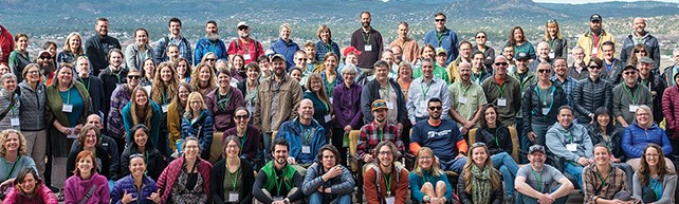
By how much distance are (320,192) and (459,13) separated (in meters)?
39.5

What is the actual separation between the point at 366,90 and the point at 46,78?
3693 mm

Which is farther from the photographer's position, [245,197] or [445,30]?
[445,30]

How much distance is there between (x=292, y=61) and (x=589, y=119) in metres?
4.06

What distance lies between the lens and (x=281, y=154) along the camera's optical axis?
23.8 feet

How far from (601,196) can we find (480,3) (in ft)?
136

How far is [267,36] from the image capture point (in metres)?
16.6

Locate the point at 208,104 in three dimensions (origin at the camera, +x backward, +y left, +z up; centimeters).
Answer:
(-834, 140, -2)

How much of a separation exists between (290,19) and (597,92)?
26854mm

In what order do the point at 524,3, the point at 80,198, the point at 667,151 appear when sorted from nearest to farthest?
the point at 80,198 → the point at 667,151 → the point at 524,3

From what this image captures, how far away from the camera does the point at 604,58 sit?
1008 cm

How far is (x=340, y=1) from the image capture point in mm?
49239

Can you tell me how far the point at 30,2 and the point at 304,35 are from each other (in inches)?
1025

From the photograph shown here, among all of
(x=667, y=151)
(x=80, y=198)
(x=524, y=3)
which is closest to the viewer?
(x=80, y=198)

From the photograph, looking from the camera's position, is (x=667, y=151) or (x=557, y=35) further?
(x=557, y=35)

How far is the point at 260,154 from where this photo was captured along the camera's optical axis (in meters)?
8.56

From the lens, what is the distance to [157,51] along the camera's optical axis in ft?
34.5

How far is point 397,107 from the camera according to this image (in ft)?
28.8

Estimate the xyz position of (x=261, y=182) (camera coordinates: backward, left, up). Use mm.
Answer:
(-7232, 725, -749)

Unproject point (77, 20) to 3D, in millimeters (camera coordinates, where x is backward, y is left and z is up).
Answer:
(-32163, 10858, 3377)

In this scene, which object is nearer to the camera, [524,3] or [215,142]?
[215,142]

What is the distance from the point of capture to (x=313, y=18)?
40.6 metres

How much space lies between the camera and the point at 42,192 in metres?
6.63
